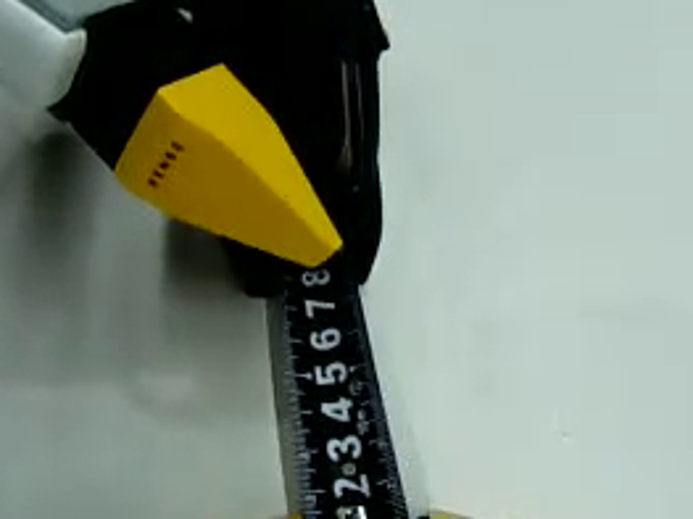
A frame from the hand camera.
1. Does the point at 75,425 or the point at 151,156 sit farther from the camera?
the point at 75,425
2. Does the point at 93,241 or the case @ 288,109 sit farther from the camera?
the point at 93,241
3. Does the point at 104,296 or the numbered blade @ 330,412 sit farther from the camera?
the point at 104,296
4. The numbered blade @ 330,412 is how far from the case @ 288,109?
70 mm
